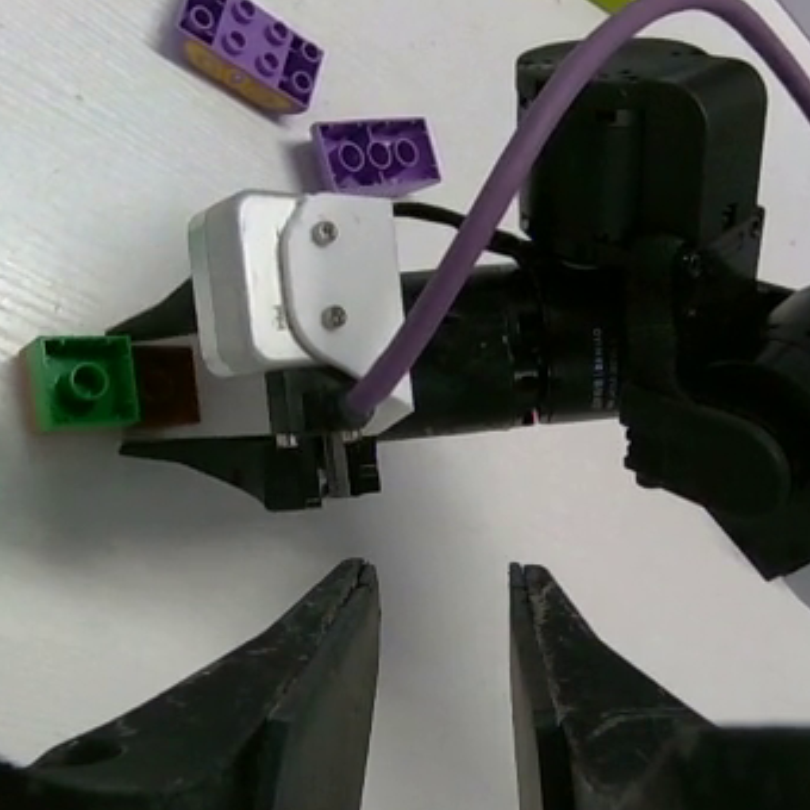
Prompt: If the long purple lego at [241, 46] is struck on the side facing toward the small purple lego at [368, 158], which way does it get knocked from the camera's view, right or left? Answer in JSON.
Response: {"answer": "left"}

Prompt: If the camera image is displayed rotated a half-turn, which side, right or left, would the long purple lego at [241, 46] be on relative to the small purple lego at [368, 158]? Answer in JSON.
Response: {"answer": "right"}

